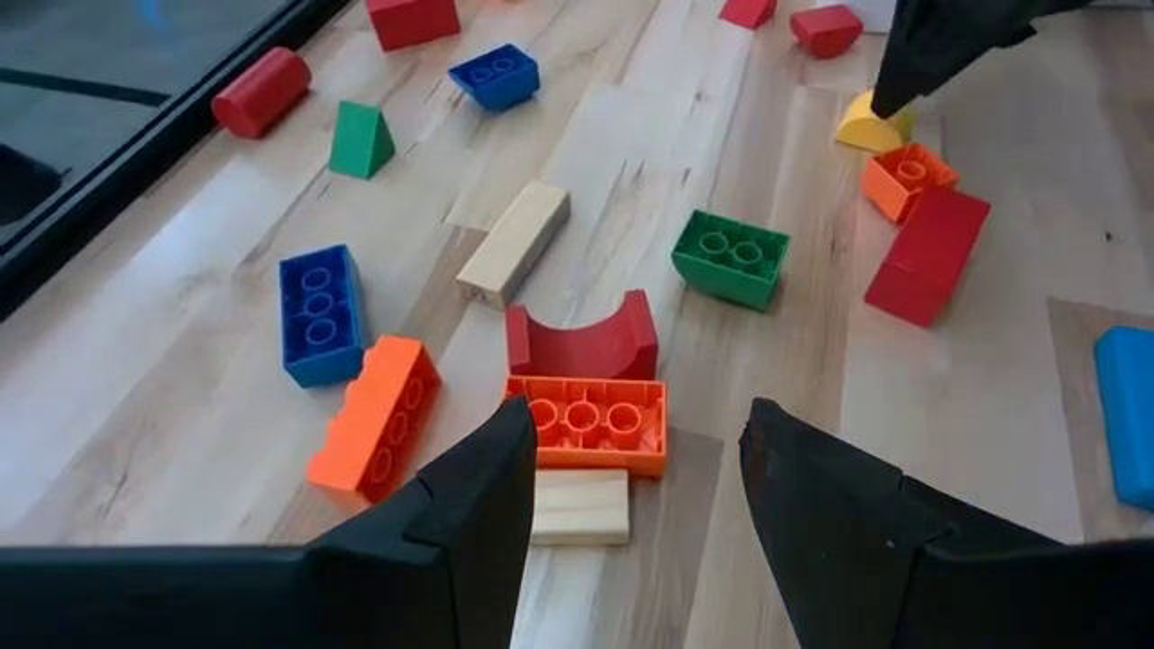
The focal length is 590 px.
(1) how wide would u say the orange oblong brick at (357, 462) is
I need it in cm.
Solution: 3.2 centimeters or so.
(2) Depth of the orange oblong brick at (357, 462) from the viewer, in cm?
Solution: It's roughly 20.6 centimeters from the lens.
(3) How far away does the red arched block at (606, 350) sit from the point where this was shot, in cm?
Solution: Estimated at 25.0 centimeters.
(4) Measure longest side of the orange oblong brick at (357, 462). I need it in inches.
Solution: That's around 2.6 inches.
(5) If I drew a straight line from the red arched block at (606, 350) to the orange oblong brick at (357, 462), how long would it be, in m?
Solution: About 0.107 meters.
